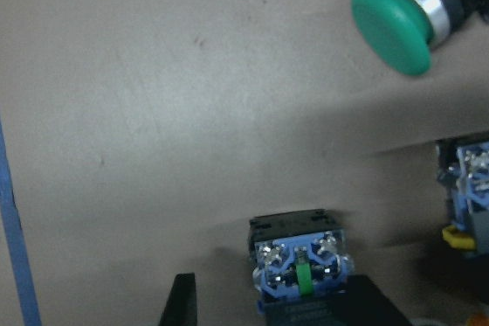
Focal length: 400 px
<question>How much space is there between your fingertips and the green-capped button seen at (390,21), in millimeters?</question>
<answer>Around 109 mm.</answer>
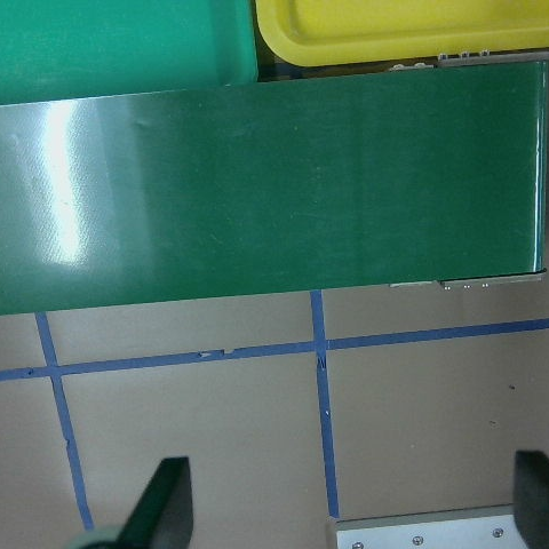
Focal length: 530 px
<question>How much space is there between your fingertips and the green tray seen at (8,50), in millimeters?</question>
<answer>Around 426 mm.</answer>
